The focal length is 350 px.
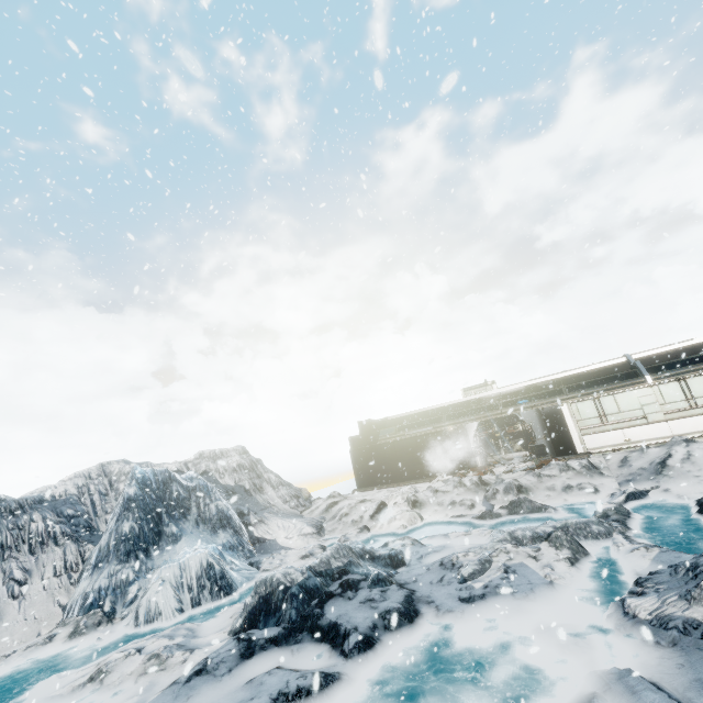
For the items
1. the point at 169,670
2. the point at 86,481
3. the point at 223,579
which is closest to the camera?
the point at 169,670

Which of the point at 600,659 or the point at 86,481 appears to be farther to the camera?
the point at 86,481

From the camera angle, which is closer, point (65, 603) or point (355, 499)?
point (65, 603)

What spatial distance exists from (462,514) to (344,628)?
31.7 ft

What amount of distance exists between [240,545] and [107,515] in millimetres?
7548

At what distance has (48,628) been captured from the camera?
11883mm

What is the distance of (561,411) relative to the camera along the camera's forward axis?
63.7ft

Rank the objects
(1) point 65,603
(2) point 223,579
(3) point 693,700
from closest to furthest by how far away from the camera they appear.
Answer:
(3) point 693,700 → (2) point 223,579 → (1) point 65,603

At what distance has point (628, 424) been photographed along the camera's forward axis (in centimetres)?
1775

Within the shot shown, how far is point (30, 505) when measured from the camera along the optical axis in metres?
16.1

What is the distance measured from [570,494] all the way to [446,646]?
10.5m

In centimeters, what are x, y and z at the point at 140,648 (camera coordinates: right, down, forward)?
(-519, 729, 862)

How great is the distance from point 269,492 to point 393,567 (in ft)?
43.7

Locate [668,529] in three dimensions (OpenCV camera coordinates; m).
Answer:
(9.16, 5.16, 10.16)

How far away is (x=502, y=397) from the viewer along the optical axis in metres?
23.1

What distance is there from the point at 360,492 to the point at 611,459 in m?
14.4

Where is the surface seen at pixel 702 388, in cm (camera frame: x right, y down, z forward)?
(1652, 173, 1655)

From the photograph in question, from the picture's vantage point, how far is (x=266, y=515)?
19.4 meters

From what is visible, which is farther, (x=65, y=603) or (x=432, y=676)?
(x=65, y=603)

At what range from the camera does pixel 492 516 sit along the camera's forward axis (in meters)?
14.0

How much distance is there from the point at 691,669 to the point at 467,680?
3105 mm

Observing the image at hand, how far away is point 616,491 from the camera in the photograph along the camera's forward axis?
13.9 metres

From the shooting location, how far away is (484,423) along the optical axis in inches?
1119
